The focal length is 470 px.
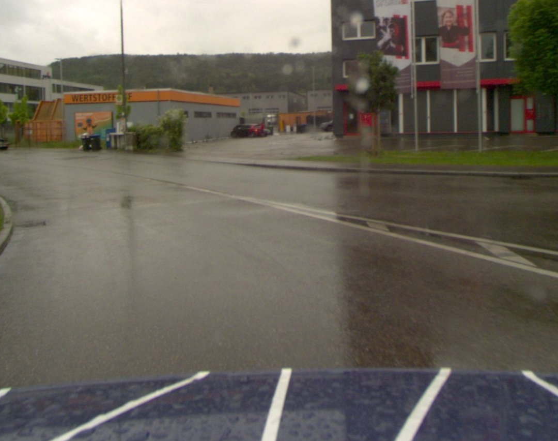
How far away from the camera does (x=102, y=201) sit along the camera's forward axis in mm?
11566

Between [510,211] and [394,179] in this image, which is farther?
[394,179]

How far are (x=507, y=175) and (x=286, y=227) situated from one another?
7.43 m

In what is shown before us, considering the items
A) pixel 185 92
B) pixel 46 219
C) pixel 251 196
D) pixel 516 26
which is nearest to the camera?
pixel 46 219

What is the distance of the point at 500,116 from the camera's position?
28.2 metres

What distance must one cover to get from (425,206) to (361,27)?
23.7 metres

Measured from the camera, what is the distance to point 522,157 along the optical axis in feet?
53.8

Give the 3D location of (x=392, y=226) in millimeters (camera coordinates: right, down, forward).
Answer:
(1840, 63, 7660)

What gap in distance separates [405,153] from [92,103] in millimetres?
31458

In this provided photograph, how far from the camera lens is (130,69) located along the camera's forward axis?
28.7 m

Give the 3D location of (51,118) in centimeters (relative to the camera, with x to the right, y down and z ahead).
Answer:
(-2607, -1181, 5341)

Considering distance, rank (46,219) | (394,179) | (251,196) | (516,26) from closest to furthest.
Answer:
1. (46,219)
2. (251,196)
3. (394,179)
4. (516,26)

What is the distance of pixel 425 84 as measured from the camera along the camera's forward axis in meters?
27.9

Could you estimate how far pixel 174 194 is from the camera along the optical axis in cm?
1220

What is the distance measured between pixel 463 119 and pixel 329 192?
20.6m

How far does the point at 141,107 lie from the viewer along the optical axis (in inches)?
1567

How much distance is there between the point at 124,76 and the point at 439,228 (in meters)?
26.0

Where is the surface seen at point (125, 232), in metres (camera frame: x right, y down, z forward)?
(-2.59, 0.16, 8.21)

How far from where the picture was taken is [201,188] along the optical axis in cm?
1300

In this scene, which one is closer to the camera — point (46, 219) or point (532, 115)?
point (46, 219)

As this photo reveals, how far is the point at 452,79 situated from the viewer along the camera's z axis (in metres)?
17.5

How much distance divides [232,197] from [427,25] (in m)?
23.1

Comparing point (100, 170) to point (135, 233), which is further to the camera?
point (100, 170)
